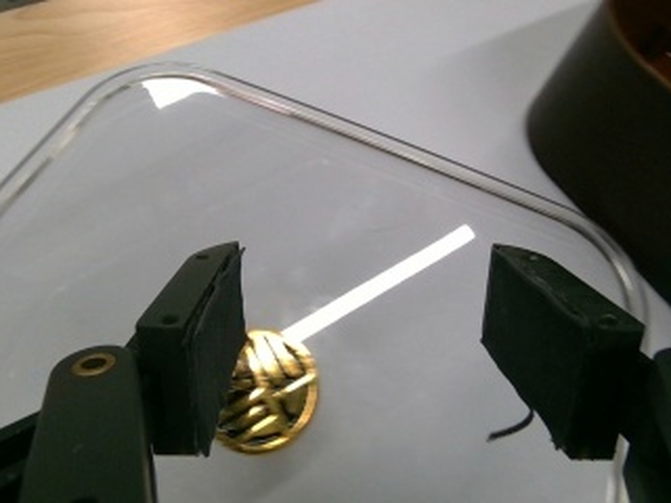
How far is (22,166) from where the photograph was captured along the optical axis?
7.13 inches

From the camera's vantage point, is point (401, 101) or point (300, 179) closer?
point (300, 179)

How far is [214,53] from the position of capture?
0.731 ft

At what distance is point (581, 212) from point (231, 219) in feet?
0.500

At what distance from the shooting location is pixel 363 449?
15.0 cm

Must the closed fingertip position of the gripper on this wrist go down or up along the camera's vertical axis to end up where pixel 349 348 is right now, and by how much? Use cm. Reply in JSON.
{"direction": "down", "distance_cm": 2.8}

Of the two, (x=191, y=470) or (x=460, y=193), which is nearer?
(x=191, y=470)

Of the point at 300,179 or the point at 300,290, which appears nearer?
the point at 300,290

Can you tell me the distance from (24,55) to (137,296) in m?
0.148

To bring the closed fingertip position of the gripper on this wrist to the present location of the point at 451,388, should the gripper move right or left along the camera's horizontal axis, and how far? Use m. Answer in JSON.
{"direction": "right", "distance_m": 0.034}

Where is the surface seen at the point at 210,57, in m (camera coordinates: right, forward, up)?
(-0.061, 0.221, 0.095)

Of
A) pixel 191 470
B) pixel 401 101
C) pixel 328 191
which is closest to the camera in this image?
pixel 191 470

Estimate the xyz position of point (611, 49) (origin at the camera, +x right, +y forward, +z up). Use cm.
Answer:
(10.1, 16.8, 7.4)

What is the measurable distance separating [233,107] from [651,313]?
7.80 inches

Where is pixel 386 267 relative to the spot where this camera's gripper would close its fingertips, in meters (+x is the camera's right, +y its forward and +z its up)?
(0.013, 0.067, 0.001)

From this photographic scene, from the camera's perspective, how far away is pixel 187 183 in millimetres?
187

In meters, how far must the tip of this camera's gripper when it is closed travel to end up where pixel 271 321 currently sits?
0.063

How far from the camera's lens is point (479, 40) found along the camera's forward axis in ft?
0.823

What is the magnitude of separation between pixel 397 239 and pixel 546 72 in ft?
0.456

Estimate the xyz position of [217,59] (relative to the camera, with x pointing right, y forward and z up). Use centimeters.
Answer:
(-5.8, 22.1, 9.4)

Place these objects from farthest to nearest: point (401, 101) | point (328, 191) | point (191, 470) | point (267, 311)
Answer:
1. point (401, 101)
2. point (328, 191)
3. point (267, 311)
4. point (191, 470)

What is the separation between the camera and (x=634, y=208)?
0.182 metres

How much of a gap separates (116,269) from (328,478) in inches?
4.16

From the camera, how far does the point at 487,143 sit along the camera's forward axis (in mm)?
217

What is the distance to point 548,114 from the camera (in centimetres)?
20.4

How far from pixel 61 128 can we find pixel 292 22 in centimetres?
12.6

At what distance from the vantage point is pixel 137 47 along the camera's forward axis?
0.757ft
